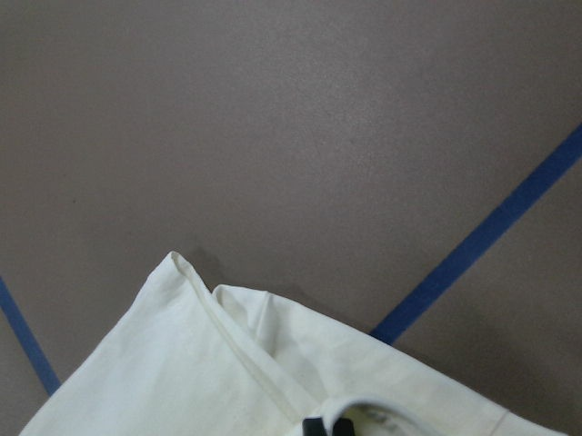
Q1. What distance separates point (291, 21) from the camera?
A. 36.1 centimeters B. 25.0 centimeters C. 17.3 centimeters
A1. B

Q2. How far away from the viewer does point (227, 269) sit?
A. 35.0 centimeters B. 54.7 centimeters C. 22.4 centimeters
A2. C

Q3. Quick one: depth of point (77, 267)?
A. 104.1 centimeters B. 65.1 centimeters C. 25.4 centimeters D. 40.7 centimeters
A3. C

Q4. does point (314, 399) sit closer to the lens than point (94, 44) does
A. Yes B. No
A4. A

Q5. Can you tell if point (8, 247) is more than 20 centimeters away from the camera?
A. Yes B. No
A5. A

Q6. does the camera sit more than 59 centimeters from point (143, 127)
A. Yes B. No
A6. B

